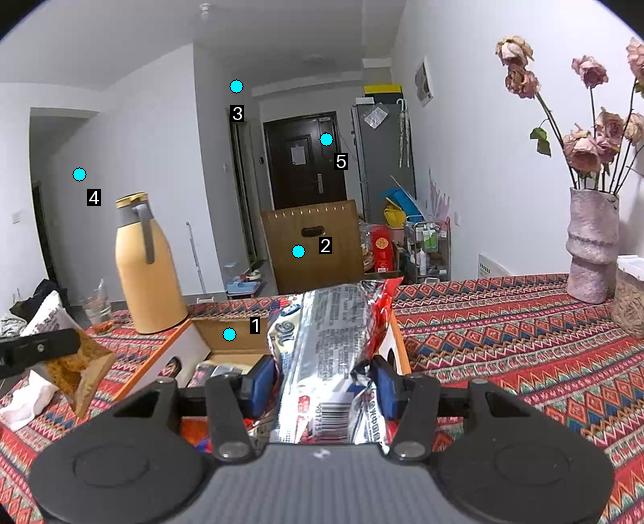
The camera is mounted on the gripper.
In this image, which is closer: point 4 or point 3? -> Point 4.
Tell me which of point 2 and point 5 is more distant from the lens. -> Point 5.
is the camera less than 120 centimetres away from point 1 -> Yes.
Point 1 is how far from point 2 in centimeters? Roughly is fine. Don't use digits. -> Seventy-four centimetres.
